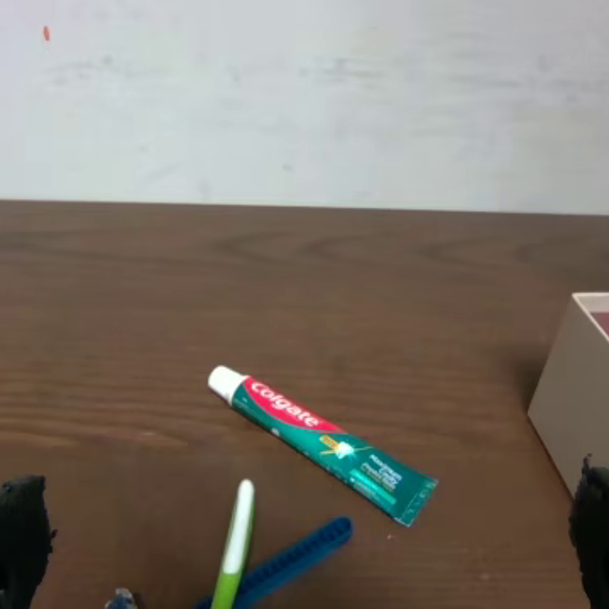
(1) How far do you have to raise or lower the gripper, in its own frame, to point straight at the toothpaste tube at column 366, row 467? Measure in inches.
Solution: It's 5.2 in down.
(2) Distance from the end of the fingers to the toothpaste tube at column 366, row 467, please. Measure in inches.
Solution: The toothpaste tube is 8.1 in away.
